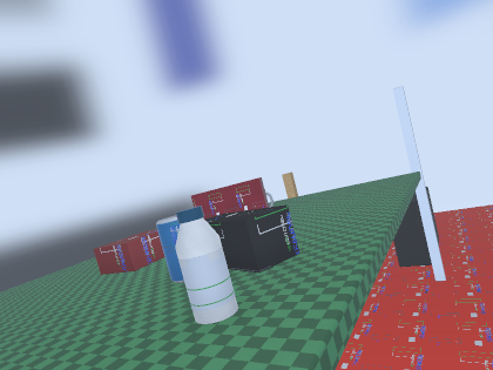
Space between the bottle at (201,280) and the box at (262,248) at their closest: 10 centimetres
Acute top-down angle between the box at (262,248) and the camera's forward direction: 38°
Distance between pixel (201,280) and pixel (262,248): 17 centimetres
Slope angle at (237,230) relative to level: 90°
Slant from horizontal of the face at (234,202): 90°
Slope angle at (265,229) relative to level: 90°
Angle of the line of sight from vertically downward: 89°
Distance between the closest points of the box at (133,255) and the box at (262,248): 20 centimetres
